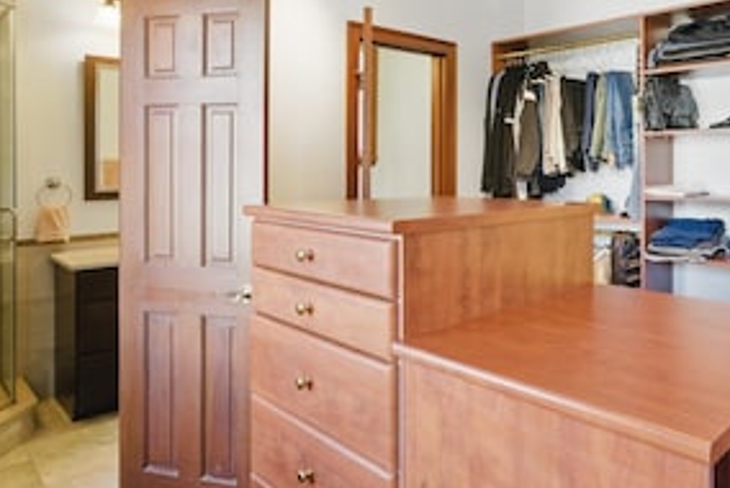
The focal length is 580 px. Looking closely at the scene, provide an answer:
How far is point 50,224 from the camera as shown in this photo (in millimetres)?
3754

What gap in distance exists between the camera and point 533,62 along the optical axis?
364 cm

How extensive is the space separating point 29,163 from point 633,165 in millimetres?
3584

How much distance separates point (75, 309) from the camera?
136 inches

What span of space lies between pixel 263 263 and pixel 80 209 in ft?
8.84

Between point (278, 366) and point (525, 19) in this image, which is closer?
point (278, 366)

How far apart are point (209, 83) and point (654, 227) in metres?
2.46

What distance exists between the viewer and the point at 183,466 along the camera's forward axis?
2.51 meters

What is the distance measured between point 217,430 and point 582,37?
9.86 ft

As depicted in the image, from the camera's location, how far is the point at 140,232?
8.15 feet

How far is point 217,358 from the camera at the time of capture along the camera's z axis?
95.0 inches

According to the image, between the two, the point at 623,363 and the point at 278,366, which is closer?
the point at 623,363

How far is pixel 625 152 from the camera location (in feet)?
10.6

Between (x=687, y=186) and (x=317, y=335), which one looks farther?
(x=687, y=186)

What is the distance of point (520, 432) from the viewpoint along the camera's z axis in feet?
3.15

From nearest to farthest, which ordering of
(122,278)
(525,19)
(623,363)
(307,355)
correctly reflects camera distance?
(623,363)
(307,355)
(122,278)
(525,19)

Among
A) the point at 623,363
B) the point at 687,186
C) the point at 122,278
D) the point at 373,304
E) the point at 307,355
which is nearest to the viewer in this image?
the point at 623,363

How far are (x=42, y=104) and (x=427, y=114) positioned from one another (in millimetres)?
2334

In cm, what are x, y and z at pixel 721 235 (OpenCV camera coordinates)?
(196, -5, 288)

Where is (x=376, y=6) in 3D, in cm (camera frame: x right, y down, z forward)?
(9, -134, 308)

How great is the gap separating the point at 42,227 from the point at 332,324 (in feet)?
9.69

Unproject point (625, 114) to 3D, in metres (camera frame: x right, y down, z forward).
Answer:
(1.60, -0.79, 3.20)

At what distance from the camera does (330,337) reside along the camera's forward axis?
4.58 ft
